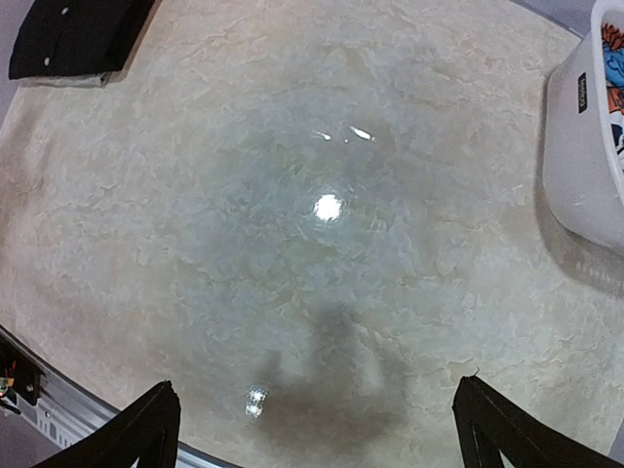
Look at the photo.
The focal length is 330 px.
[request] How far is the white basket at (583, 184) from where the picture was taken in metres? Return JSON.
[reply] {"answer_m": 0.236}
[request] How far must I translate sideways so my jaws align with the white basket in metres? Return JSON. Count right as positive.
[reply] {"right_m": 0.250}
